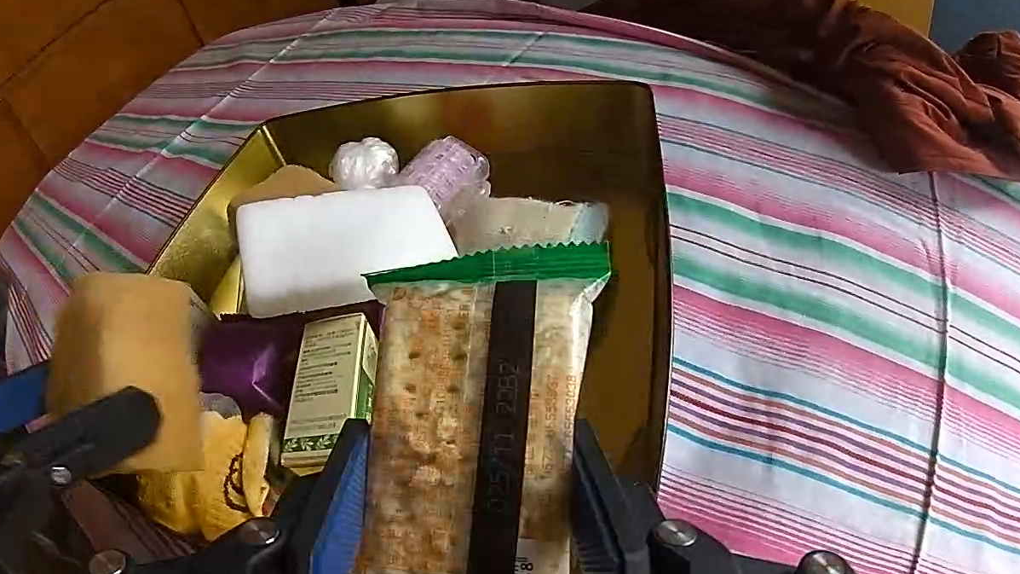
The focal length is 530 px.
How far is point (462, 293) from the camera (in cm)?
12.3
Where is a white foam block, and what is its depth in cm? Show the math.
Position in the image: (308, 252)
Edges: (242, 261), (448, 234)
Apparent span = sqrt((448 - 242)**2 + (261 - 234)**2) = 208 px
Physical span ~ 9.0 cm
Depth = focal length * physical span / apparent span = 530 * 9.0 / 208 = 22.9 cm
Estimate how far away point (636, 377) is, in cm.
21.9
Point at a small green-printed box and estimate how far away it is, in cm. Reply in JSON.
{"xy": [337, 364], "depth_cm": 20.9}
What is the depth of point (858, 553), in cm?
14.9
